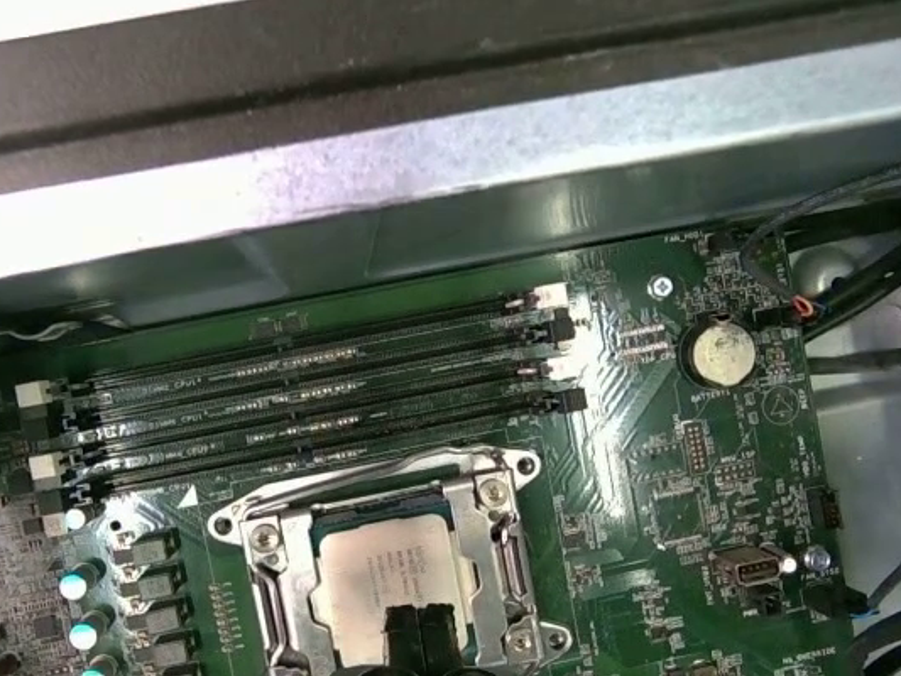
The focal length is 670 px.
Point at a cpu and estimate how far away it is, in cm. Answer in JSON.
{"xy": [377, 573], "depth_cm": 20.0}
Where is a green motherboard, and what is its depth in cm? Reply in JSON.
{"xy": [651, 465], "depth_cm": 21.2}
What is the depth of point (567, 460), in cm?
21.1
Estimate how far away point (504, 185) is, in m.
0.058
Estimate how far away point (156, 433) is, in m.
0.202
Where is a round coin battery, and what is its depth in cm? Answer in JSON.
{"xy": [719, 354], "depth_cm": 20.7}
